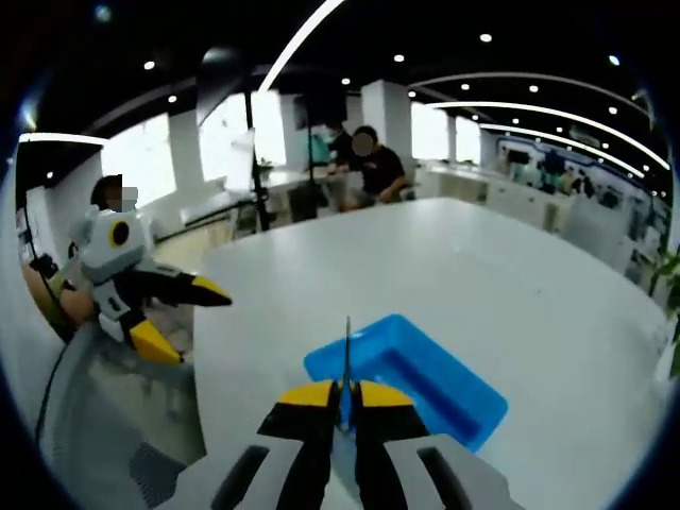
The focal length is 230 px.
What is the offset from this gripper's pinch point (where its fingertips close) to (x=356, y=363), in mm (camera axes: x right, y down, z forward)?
(12, 48, 124)

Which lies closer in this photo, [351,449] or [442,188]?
[351,449]

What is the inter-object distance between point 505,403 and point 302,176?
2.527 metres

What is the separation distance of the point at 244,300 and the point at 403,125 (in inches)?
153.77

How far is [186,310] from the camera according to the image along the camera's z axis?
75.1 centimetres

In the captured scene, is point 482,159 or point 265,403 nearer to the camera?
point 265,403

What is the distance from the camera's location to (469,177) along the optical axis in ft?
8.087

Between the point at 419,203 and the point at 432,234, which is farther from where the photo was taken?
the point at 419,203

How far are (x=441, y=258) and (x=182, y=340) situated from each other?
909 millimetres

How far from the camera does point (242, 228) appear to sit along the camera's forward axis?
2146 millimetres

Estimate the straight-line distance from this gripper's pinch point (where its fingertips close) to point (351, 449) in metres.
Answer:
0.115

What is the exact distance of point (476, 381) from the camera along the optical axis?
0.541ft

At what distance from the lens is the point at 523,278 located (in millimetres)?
388

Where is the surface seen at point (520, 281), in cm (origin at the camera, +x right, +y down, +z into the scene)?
(38.6, 2.2, 38.2)

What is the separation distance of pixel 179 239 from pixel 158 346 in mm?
4105

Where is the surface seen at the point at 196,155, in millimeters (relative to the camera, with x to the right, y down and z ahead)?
(-2551, -2001, 2933)

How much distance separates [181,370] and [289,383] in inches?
6.22

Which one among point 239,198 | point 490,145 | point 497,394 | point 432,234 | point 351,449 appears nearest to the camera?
point 497,394

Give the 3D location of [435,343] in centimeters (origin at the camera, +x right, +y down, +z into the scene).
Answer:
(9.4, 7.4, 20.9)

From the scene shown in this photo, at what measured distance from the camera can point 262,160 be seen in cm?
270.1

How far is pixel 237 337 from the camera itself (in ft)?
0.998

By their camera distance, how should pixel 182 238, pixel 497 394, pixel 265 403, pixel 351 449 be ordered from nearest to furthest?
pixel 497 394 < pixel 351 449 < pixel 265 403 < pixel 182 238

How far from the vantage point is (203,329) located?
0.315 metres

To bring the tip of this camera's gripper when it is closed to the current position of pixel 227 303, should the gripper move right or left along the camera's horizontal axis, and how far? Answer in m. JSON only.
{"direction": "left", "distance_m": 0.122}

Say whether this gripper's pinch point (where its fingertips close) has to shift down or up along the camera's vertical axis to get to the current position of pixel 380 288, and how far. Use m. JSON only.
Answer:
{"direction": "up", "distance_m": 0.030}

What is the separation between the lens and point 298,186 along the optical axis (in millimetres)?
2004

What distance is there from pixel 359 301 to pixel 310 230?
388 mm
